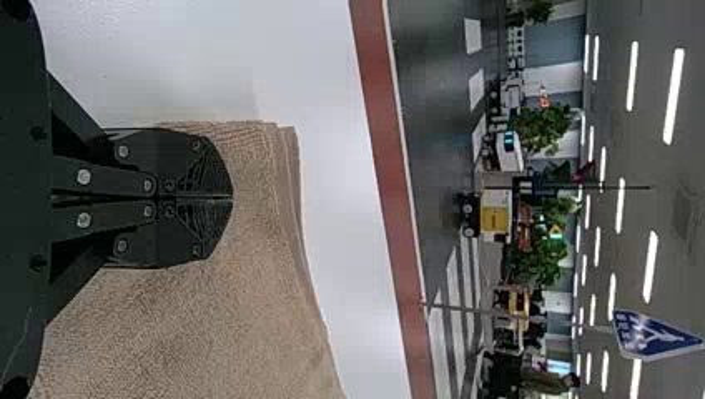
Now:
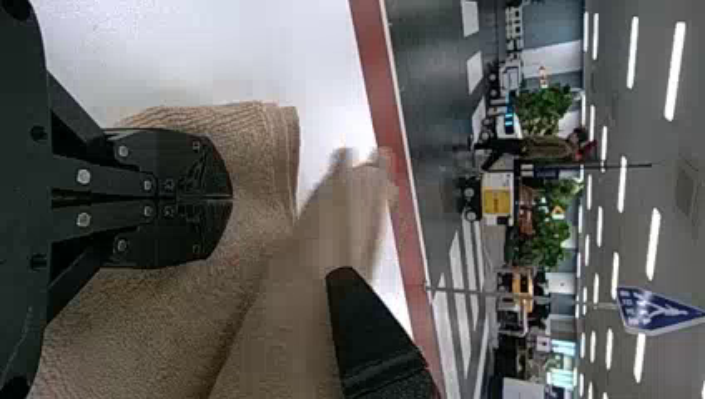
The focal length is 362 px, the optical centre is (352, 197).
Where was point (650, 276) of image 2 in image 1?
[647, 299]
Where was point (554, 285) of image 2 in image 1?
[550, 303]
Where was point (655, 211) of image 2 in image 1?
[653, 234]
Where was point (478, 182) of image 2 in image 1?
[476, 198]
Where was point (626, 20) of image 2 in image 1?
[625, 45]
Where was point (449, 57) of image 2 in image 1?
[452, 74]
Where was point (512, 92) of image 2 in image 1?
[513, 110]
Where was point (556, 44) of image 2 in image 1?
[557, 64]
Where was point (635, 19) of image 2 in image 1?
[635, 43]
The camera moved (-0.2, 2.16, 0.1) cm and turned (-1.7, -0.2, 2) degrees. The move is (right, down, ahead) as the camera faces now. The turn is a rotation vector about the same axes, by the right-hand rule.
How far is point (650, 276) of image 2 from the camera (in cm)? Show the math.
Match in image 1: (647, 299)
Lens distortion: small
Corrected for the turn = (647, 299) rotated by (1.7, 0.2, -2) degrees = (650, 277)
Shift in y = 277 - 276 = 1 px, too small to triangulate
Depth by eye ≈ 564.5 cm
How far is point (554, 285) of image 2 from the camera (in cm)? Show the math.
Match in image 1: (550, 303)
Lens distortion: small
Corrected for the turn = (550, 303) rotated by (1.7, 0.2, -2) degrees = (553, 285)
Shift in x = 553 - 554 = -1 px, too small to triangulate
Depth by eye ≈ 1189.3 cm
